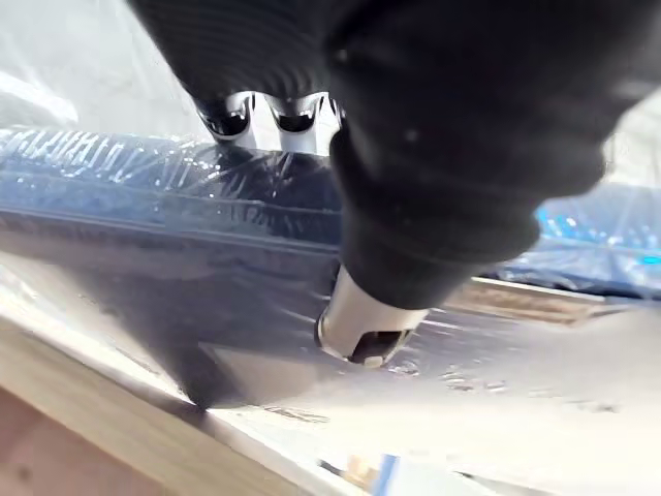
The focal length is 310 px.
<question>The plastic-covered folder seen at (155, 206) — depth? Report lengths in centimetres.</question>
<answer>Roughly 8.0 cm.</answer>
<question>Now find how far the surface at (445, 153) is from the plastic-covered folder seen at (155, 206). Report lengths in centimetres.</question>
<answer>Roughly 7.1 cm.</answer>
<question>Depth estimate for the surface at (558, 367), please. Report lengths in centimetres.</question>
<answer>Roughly 8.1 cm.</answer>
<question>depth of the surface at (585, 301)
Report lengths in centimetres.</question>
<answer>Roughly 7.6 cm.</answer>
<question>Can you tell how much farther the camera is from the surface at (415, 371) than from the surface at (445, 153)? Report lengths in centimetres.</question>
<answer>Roughly 4.9 cm.</answer>
<question>How far back from the lens is the surface at (31, 191)? Report lengths in centimetres.</question>
<answer>Roughly 8.6 cm.</answer>
<question>Need depth of the surface at (82, 337) from the camera. Report lengths in centimetres.</question>
<answer>Roughly 14.6 cm.</answer>
